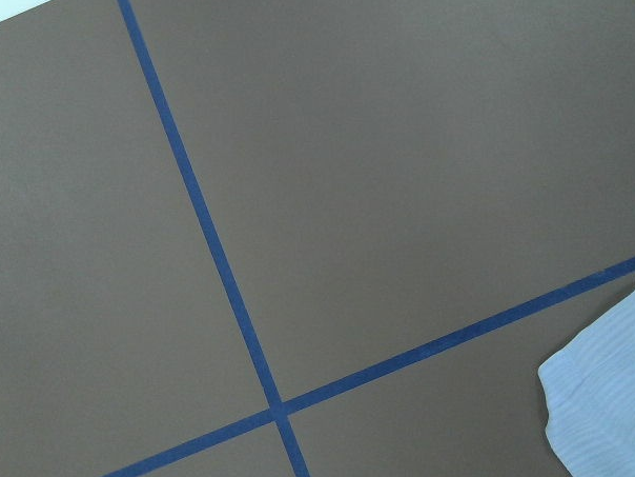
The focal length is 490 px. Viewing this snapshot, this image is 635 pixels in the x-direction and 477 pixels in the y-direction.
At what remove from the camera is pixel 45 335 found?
1.261ft

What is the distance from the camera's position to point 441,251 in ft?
1.248

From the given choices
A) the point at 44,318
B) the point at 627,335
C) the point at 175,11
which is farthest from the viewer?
the point at 175,11

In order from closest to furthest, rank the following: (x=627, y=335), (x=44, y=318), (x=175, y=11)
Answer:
1. (x=627, y=335)
2. (x=44, y=318)
3. (x=175, y=11)

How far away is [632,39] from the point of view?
39.8 cm

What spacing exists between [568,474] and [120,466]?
33.3 cm

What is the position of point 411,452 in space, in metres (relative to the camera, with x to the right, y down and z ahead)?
(0.070, 0.158, 0.361)

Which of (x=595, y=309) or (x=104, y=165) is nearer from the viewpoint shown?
(x=595, y=309)

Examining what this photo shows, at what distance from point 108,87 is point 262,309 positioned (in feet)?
0.746

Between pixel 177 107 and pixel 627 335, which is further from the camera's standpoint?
pixel 177 107

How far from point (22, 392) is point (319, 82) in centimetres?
34.1

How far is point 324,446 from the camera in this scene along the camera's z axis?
36.4cm

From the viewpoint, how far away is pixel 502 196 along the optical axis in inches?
15.13

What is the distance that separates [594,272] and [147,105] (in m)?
0.379

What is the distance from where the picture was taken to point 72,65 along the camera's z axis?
41.6 cm

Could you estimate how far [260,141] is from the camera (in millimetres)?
399

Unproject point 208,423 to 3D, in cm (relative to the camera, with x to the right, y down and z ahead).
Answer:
(-8.3, 14.1, 37.0)

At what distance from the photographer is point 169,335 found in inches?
14.97

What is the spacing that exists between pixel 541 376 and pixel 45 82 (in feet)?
1.522

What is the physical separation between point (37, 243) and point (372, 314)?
27.6 cm

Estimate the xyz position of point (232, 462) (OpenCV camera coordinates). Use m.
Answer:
(-0.064, 0.168, 0.365)

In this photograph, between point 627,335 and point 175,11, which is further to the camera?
point 175,11

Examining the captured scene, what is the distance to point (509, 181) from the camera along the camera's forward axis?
0.386 metres
